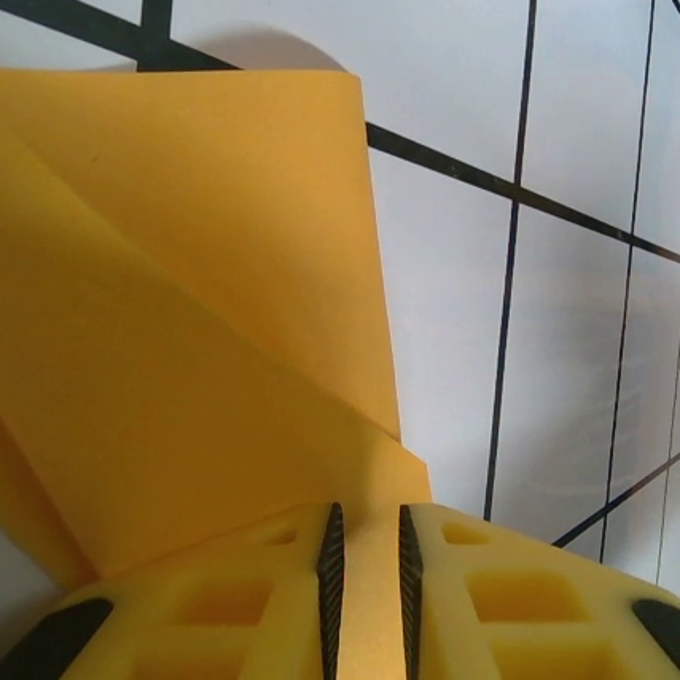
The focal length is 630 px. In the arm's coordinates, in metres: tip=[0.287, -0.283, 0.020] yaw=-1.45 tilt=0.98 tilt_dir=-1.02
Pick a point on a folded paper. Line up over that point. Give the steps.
Folded paper: pixel (174, 330)
Spot straight below the gripper: (339, 520)
Error right in the image ≈ -0.026 m
Error up in the image ≈ 0.032 m
Image right, in the arm's axes = (cos(yaw), sin(yaw)) = (cos(-1.45), sin(-1.45)) = (0.121, -0.993)
Image up, in the arm's axes = (-sin(yaw), cos(yaw)) = (0.993, 0.121)
Move = error right × image right + error up × image up = -0.026 × (0.121, -0.993) + 0.032 × (0.993, 0.121) = (0.029, 0.030) m
New position = tip + move = (0.287, -0.283) + (0.029, 0.030) = (0.316, -0.253) m
Length of the move = √(0.029² + 0.030²) = 0.042 m
Lined up before the move (within 0.02 m)? 0.042 ≥ 0.02, so no
